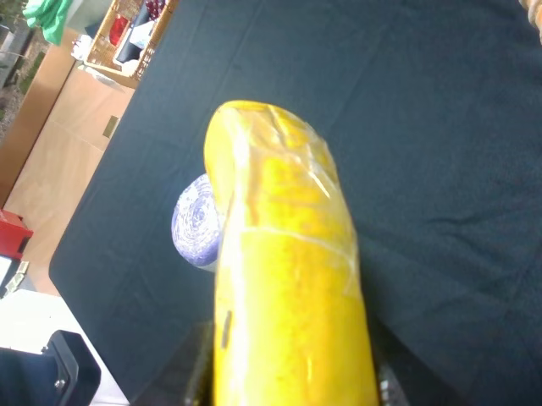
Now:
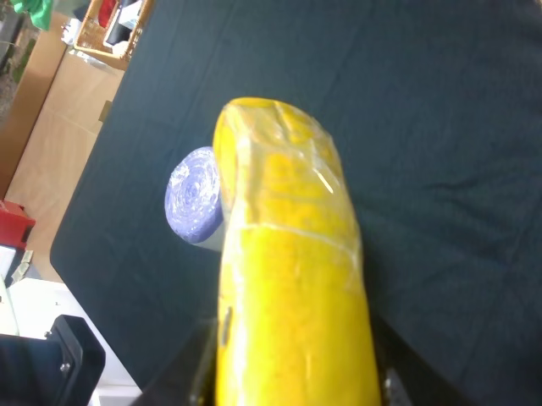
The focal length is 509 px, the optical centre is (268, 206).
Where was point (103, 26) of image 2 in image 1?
[114, 44]
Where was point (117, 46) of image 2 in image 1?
[126, 65]
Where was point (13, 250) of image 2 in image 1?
[9, 260]
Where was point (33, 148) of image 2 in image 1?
[35, 159]
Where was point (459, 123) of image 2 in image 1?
[464, 160]
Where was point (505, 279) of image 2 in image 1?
[506, 316]
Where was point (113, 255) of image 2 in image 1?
[113, 272]
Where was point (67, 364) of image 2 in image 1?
[62, 381]
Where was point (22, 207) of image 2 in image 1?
[20, 218]
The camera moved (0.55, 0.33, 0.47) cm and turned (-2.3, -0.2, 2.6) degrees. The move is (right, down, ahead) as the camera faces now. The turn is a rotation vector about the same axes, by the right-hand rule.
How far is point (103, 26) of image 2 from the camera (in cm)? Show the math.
Match in image 1: (114, 44)
Lens distortion: small
With the camera's turn undone = (114, 44) rotated by (2.3, 0.2, -2.6) degrees = (106, 29)
Disparity in x = 106 - 103 = 3 px, too small to triangulate
Estimated depth: about 153.7 cm
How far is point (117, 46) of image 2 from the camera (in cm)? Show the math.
Match in image 1: (126, 65)
Lens distortion: small
With the camera's turn undone = (126, 65) rotated by (2.3, 0.2, -2.6) degrees = (119, 50)
Disparity in y = 50 - 46 = 4 px, too small to triangulate
Estimated depth: about 131.9 cm
